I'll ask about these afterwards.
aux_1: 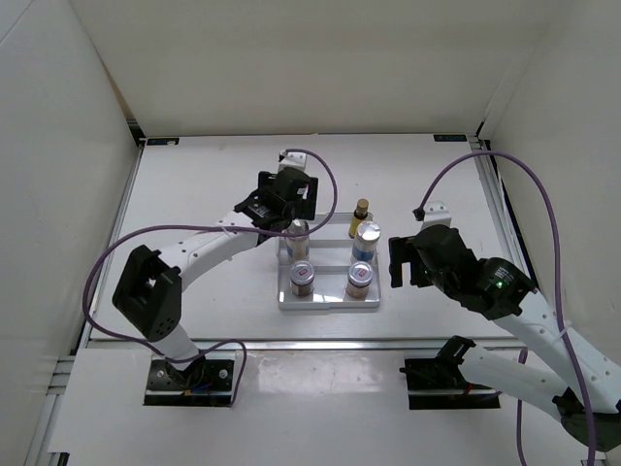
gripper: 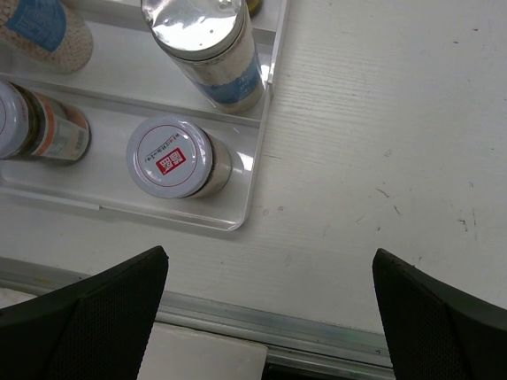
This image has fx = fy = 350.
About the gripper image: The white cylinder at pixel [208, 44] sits 13 centimetres from the gripper's fingertips.
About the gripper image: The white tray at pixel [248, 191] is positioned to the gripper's left.
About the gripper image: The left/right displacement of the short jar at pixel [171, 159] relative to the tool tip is 8 centimetres left.
